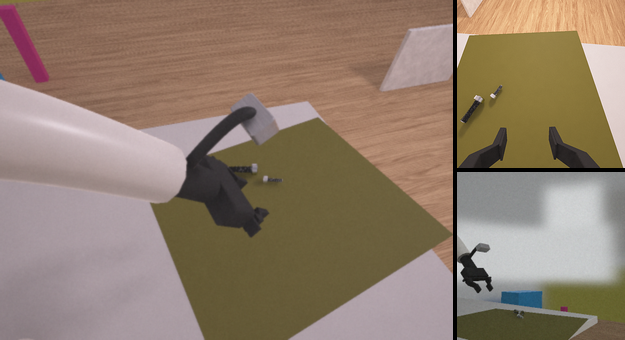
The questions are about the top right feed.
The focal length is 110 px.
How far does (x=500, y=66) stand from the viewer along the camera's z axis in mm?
323

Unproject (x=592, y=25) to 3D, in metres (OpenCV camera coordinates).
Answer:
(0.832, -0.958, 1.949)

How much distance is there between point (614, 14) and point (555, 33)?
237.2cm

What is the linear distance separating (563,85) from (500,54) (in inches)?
8.55

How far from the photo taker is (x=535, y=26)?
1.895 metres

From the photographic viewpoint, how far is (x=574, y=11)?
2.138 metres

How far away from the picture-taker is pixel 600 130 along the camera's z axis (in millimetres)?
256

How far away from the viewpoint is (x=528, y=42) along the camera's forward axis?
379 millimetres

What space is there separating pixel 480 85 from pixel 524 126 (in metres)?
0.163

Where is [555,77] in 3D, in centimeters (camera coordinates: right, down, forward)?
(3.9, -1.8, 31.5)

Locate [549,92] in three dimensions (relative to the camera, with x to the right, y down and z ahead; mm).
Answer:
(21, 22, 292)

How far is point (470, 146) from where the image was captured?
0.719 ft

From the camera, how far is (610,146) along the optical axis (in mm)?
242

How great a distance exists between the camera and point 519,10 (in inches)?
83.53

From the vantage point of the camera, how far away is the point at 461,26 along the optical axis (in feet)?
6.030

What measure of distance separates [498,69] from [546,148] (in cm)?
23.8
